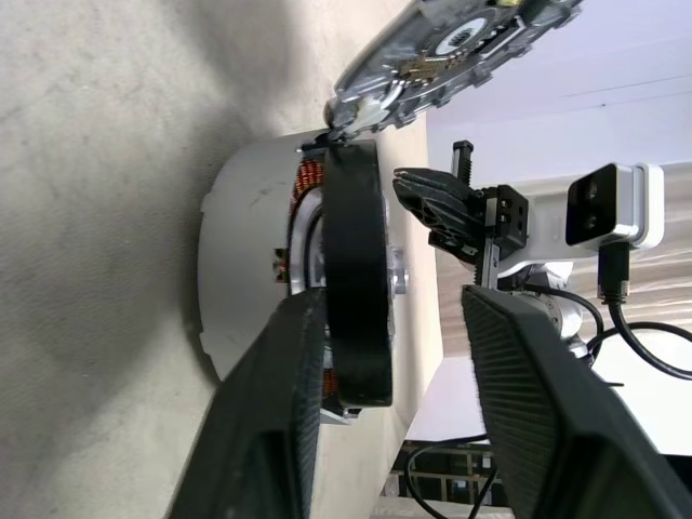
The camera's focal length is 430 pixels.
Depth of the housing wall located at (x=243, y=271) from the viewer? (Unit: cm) 11.0 centimetres
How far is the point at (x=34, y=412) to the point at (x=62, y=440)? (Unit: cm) 0.9 centimetres
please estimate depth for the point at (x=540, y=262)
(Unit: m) 0.274 metres
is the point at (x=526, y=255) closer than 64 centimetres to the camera Yes
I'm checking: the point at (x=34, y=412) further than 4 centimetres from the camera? Yes
